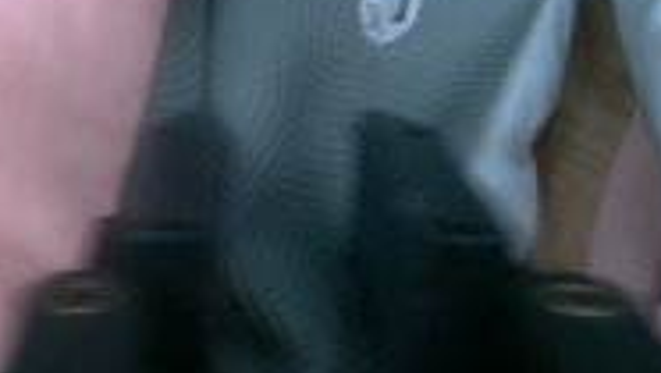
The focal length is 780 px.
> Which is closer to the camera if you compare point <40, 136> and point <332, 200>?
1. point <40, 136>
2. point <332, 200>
1.
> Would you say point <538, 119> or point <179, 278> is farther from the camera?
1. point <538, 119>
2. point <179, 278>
1.
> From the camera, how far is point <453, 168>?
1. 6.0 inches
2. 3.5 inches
2.
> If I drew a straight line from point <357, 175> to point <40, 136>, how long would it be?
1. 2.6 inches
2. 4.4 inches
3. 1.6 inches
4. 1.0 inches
3.
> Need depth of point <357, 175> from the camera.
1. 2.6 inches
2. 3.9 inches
2.
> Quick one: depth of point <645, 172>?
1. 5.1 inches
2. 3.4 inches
2.
